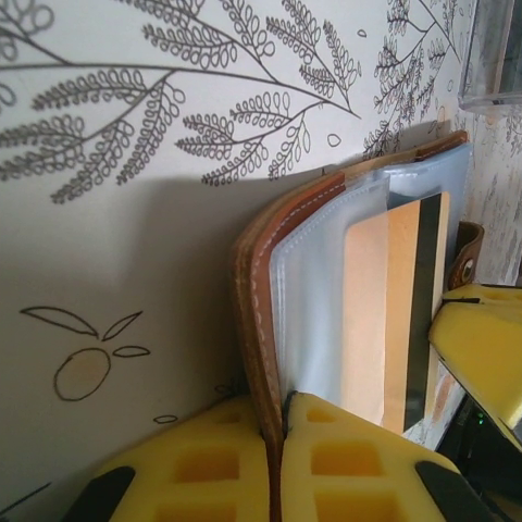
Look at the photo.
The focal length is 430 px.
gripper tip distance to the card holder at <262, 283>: 0.038 m
